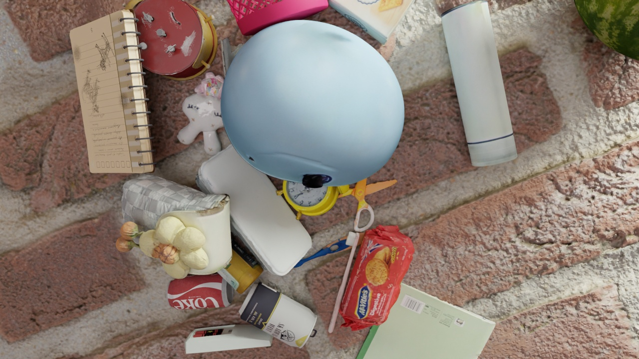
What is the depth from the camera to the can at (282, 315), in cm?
73.2
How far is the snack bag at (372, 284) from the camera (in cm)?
71.1
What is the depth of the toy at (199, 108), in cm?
70.0
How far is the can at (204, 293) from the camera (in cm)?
73.9
